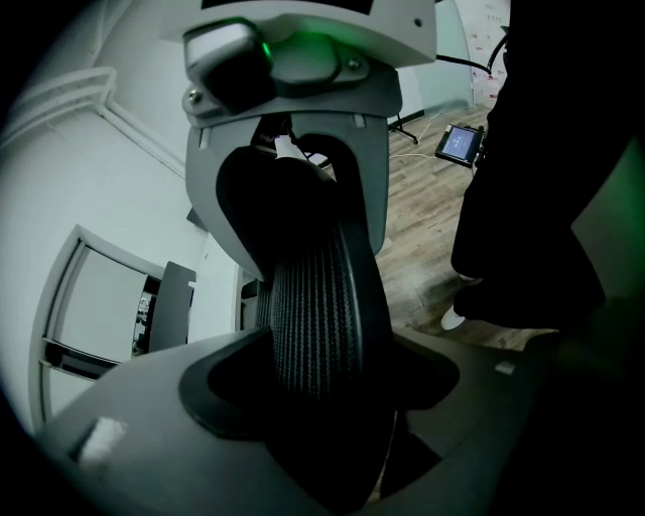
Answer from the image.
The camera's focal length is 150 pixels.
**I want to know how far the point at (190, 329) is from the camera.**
79.7 cm.

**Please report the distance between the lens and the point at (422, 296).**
90.3 cm.

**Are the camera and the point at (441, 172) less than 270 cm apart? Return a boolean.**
True

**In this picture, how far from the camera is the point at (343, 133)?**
6.1 cm.

